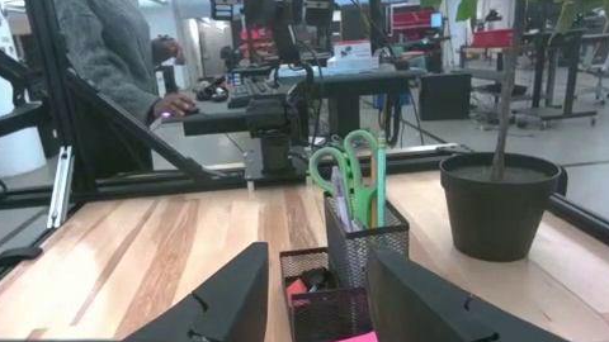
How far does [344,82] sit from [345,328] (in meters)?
0.97

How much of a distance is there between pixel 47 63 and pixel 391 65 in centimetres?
97.5

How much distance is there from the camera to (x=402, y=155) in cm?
84.7

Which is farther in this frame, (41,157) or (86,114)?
(41,157)

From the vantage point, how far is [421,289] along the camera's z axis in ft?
0.26

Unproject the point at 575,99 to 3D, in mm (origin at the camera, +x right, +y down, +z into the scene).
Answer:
(3113, -821, 4951)

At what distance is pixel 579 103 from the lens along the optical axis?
16.227ft

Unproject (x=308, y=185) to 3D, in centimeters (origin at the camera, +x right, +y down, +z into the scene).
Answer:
(0.6, 2.7, 74.8)

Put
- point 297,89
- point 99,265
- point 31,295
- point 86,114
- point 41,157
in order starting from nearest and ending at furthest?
1. point 31,295
2. point 99,265
3. point 86,114
4. point 297,89
5. point 41,157

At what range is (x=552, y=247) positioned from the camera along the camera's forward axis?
0.49 metres

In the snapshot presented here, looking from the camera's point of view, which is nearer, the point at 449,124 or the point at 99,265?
the point at 99,265

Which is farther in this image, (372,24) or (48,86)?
(372,24)

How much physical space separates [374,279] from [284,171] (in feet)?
2.20

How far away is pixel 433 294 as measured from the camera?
76 millimetres

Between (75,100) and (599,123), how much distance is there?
5197 millimetres

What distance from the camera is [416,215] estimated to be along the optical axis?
0.59 metres

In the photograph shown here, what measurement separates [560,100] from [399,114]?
4.48 m

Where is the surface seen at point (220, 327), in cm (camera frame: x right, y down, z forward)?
(-1.3, 2.4, 6.1)

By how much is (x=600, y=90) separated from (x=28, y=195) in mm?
5782

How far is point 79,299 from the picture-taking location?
433 mm

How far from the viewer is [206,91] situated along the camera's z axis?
1573 millimetres

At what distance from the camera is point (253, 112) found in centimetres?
73.1

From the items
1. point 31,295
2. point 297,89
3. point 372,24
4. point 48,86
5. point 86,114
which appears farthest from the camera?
point 372,24
